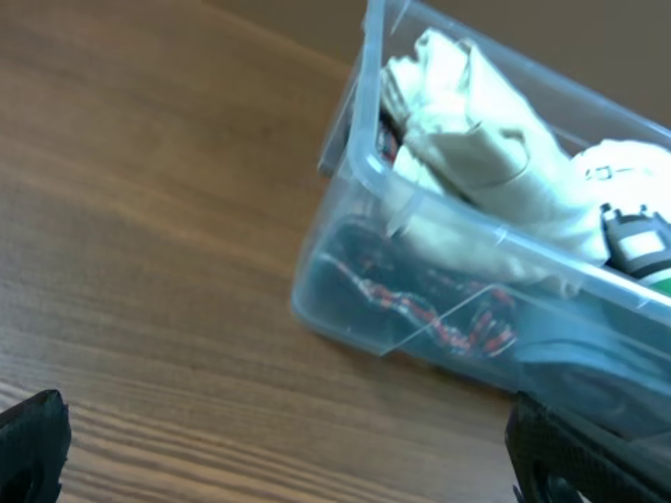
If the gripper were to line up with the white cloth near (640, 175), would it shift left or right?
right
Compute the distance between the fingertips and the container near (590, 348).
roughly 25.6 centimetres
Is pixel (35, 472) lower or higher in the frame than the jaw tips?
lower
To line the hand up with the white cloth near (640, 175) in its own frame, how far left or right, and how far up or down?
right 25.7 centimetres / down 2.2 centimetres
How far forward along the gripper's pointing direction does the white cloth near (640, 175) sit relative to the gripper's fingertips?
roughly 25.2 centimetres
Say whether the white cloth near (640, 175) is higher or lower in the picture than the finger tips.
higher
